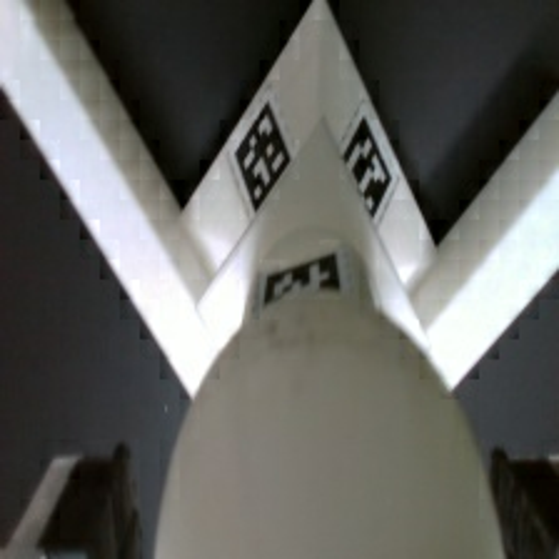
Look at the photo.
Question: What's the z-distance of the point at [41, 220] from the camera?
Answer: Somewhere near 19.3 centimeters.

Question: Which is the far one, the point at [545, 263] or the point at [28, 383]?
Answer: I'd go with the point at [28, 383].

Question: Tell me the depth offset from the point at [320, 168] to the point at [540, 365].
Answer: My estimate is 7.9 centimeters.

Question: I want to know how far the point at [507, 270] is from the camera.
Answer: Maybe 16.0 centimeters.

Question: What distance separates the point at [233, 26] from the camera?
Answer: Roughly 17.2 centimeters.

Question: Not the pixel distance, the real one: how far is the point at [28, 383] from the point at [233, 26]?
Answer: Somewhere around 15.3 centimeters.

